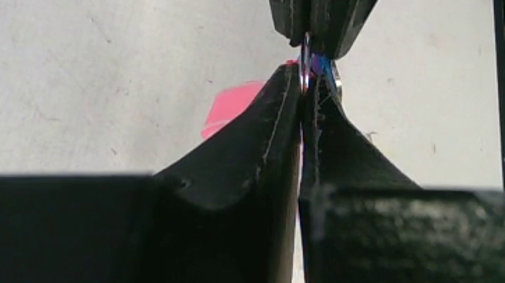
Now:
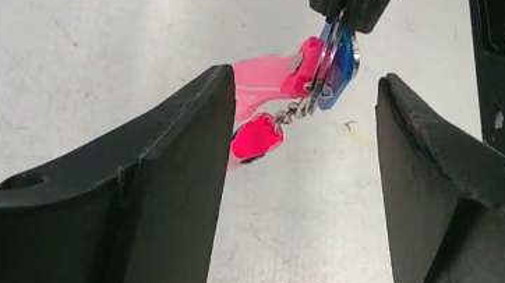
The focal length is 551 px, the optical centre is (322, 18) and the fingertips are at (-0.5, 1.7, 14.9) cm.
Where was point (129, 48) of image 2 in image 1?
[160, 47]
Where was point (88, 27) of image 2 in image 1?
[122, 24]
